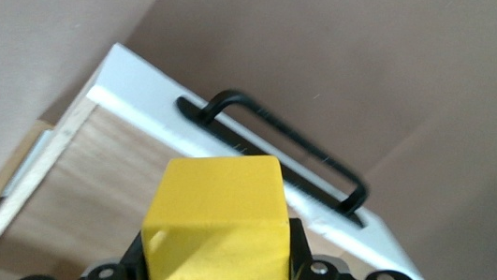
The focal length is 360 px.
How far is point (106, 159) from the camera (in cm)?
28.0
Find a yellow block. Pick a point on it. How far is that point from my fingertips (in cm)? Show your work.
Where the fingertips would meet: pixel (222, 234), depth ≈ 16.4 cm
Yellow block: pixel (216, 229), depth ≈ 11.9 cm
Ahead = object depth - fingertip depth = 11.9 - 16.4 = -4.5 cm
Right of the fingertips ≈ 0.1 cm
Down from the fingertips ≈ -1.8 cm
Distance = √(ahead² + right² + down²) = √((-4.5)² + 0.1² + (-1.8)²) = 4.8 cm
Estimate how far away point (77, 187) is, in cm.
28.4
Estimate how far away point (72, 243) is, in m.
0.305
